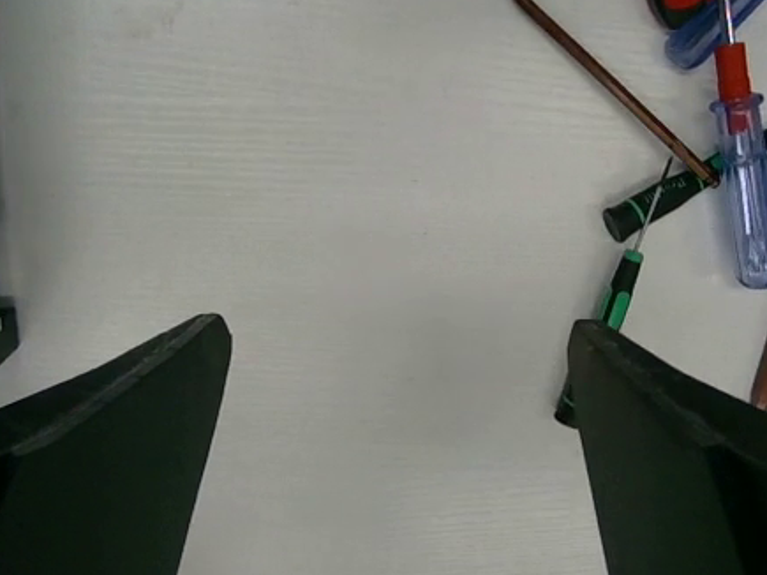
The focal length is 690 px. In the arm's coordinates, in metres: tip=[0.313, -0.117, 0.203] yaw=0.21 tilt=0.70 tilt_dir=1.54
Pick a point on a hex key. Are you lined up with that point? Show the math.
Hex key: at (566, 43)
Going straight down, the gripper lands at: (336, 209)
Offset right in the image ≈ 0.104 m
Offset up in the image ≈ 0.076 m
Image right, in the arm's axes = (cos(yaw), sin(yaw)) = (cos(0.21), sin(0.21)) = (0.978, 0.208)
Image up, in the arm's axes = (-sin(yaw), cos(yaw)) = (-0.208, 0.978)
Move = offset right × image right + offset up × image up = 0.104 × (0.978, 0.208) + 0.076 × (-0.208, 0.978) = (0.086, 0.096) m
New position = tip + move = (0.313, -0.117) + (0.086, 0.096) = (0.399, -0.021) m
Distance to move = √(0.086² + 0.096²) = 0.129 m
Lined up (within 0.02 m)? 0.129 ≥ 0.02, so no
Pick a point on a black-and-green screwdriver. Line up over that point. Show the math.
Black-and-green screwdriver: at (618, 298)
Going straight down, the gripper lands at: (336, 209)
Offset right in the image ≈ 0.136 m
Offset up in the image ≈ -0.045 m
Image right, in the arm's axes = (cos(yaw), sin(yaw)) = (cos(0.21), sin(0.21)) = (0.978, 0.208)
Image up, in the arm's axes = (-sin(yaw), cos(yaw)) = (-0.208, 0.978)
Move = offset right × image right + offset up × image up = 0.136 × (0.978, 0.208) + (-0.045) × (-0.208, 0.978) = (0.142, -0.016) m
New position = tip + move = (0.313, -0.117) + (0.142, -0.016) = (0.455, -0.133) m
Distance to move = √(0.142² + (-0.016)²) = 0.143 m
Lined up to begin with (within 0.02 m)? 0.143 ≥ 0.02, so no
